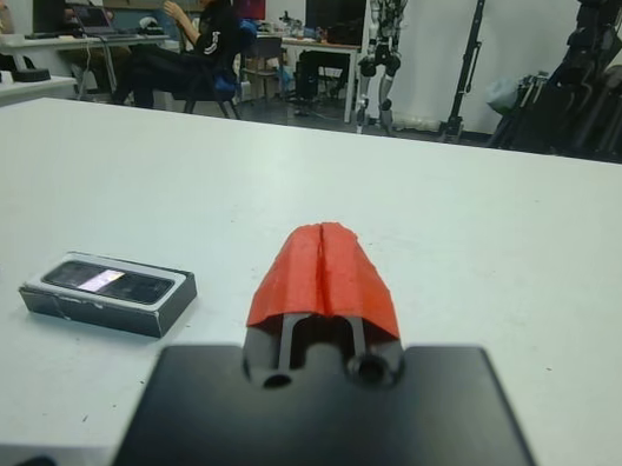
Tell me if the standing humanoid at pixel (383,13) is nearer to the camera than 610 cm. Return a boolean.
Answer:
true
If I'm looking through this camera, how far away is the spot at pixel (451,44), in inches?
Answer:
119.9
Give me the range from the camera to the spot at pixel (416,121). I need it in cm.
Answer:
339.2
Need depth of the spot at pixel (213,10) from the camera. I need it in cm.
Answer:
255.0
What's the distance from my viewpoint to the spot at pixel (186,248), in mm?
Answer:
327
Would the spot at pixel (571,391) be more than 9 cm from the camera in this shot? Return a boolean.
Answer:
true
